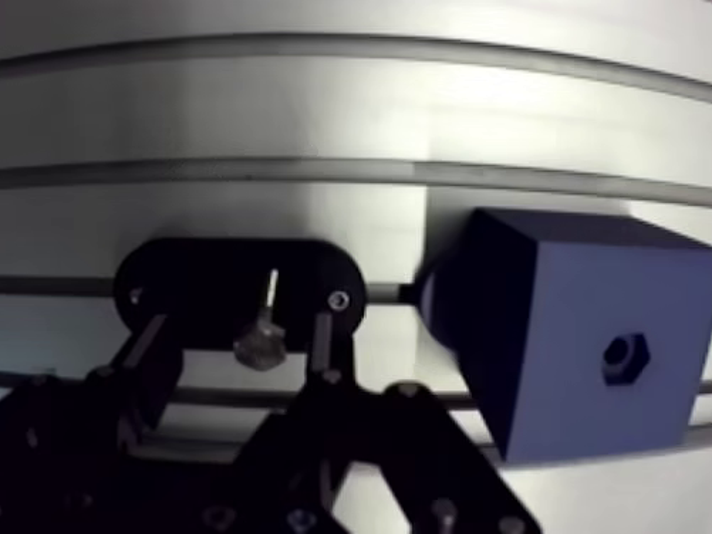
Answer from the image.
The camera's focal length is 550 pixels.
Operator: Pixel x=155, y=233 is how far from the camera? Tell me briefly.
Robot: Depth: 8.4in.
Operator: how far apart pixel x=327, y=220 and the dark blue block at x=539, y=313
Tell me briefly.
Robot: Close to 3.8in.
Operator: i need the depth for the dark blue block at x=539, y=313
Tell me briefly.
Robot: The depth is 6.1in.
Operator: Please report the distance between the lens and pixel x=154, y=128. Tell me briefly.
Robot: Around 8.0in.
